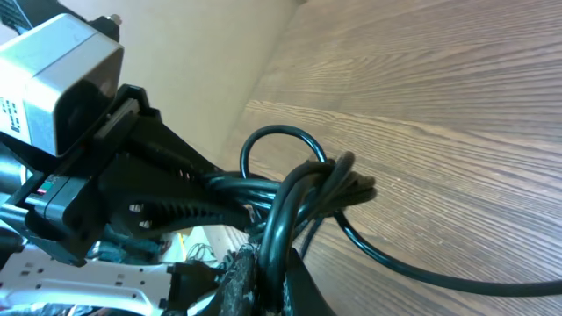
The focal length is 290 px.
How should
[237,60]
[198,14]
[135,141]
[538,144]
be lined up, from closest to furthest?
1. [135,141]
2. [538,144]
3. [198,14]
4. [237,60]

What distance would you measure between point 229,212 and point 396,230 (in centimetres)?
27.0

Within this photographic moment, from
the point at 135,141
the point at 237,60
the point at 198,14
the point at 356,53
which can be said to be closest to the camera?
the point at 135,141

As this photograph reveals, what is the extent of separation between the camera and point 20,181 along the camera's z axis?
148mm

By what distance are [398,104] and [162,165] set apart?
0.389m

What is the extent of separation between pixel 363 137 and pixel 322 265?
0.215 metres

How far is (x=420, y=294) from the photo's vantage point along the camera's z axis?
304 millimetres

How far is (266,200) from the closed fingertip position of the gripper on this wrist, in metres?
0.048

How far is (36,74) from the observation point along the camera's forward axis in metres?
0.093

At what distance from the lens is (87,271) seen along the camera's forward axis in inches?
14.66

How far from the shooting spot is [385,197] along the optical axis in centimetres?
39.0

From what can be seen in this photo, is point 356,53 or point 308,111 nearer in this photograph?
point 356,53

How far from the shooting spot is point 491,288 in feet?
0.844

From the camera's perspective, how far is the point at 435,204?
0.331 metres

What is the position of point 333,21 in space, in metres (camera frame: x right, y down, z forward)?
(0.144, -0.354, 0.745)

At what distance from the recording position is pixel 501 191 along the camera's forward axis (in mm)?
284

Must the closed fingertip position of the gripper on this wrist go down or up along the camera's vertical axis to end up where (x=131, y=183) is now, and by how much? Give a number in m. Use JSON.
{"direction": "up", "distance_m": 0.021}

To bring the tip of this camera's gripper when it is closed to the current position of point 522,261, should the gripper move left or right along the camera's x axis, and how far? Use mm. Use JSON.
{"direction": "right", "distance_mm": 217}

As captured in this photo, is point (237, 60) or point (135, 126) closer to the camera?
point (135, 126)

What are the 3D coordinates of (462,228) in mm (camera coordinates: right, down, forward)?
(194, 77, 299)

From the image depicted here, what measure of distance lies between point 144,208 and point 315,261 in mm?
338

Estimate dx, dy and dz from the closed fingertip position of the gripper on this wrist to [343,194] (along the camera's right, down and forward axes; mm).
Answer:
(28, -18, 28)

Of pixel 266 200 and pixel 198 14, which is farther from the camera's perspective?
pixel 198 14

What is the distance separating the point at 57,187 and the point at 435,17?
0.539 metres

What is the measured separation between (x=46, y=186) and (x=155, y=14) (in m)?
0.876

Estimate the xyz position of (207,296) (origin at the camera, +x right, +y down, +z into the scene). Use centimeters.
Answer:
(-10.6, 21.1, 42.7)

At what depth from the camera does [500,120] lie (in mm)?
314
